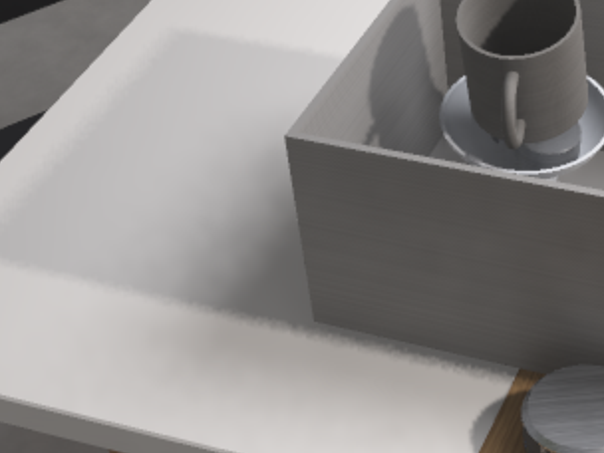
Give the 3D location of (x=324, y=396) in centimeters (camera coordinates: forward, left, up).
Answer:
(125.0, -1.6, -11.9)

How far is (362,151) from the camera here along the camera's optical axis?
1.18 meters

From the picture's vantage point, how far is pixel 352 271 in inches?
49.54

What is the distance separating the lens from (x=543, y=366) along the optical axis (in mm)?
1233

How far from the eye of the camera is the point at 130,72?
1.60 m

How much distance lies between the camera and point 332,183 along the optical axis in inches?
47.73

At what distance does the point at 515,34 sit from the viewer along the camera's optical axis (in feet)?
4.31

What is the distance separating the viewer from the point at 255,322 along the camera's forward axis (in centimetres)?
131.9

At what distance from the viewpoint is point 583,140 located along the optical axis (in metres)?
1.32

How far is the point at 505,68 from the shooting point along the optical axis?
1223 millimetres
